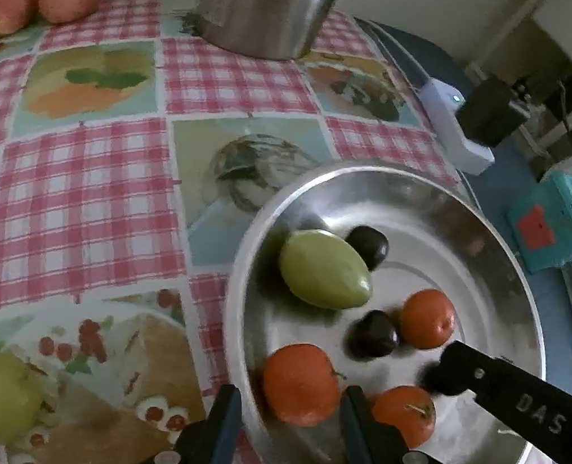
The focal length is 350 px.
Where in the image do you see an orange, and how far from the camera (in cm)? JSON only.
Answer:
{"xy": [301, 386], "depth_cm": 14.0}

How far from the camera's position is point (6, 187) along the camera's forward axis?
0.561 feet

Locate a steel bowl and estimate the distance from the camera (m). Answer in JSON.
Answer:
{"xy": [478, 223], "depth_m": 0.239}

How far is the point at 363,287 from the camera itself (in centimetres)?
18.0

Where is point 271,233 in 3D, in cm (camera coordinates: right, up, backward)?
(-0.7, -0.1, -17.9)

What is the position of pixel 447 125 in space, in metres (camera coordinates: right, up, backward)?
(0.165, 0.118, -0.323)

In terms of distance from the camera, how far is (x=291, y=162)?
0.806 feet

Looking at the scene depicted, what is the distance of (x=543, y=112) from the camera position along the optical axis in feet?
1.520

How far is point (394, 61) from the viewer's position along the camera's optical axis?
395 millimetres

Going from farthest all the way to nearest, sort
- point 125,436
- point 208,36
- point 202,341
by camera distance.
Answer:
point 208,36, point 202,341, point 125,436

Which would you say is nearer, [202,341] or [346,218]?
[202,341]

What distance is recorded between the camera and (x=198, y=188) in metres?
0.211

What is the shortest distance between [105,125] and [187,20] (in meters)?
0.185

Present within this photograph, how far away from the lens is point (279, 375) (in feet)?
0.465

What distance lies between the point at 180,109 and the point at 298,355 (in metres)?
0.195

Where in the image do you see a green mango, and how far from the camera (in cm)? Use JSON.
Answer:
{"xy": [324, 270], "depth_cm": 17.3}

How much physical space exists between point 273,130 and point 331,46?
7.35 inches

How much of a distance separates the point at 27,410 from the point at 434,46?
26.78 inches

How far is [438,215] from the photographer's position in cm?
24.5

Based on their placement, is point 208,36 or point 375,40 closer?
point 208,36
